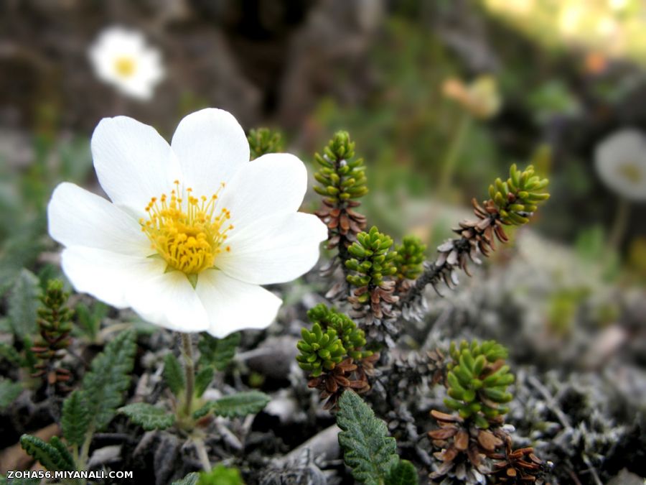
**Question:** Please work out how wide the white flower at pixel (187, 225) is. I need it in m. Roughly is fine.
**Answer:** 0.03

